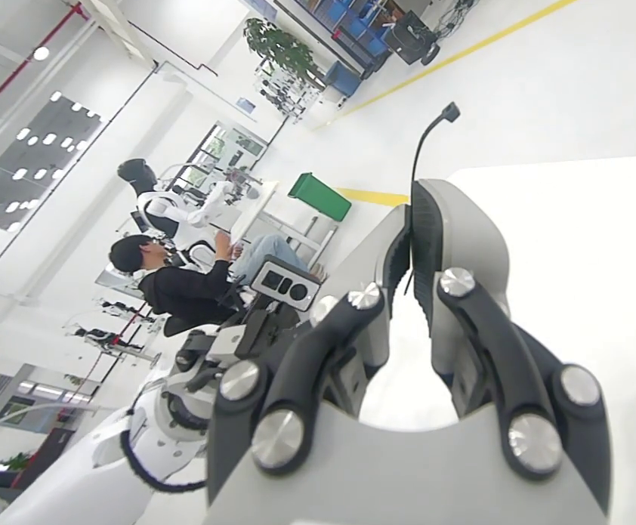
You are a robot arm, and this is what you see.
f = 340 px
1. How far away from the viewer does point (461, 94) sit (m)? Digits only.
2.12
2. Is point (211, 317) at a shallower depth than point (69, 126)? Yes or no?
Yes
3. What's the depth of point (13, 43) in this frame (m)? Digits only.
5.87
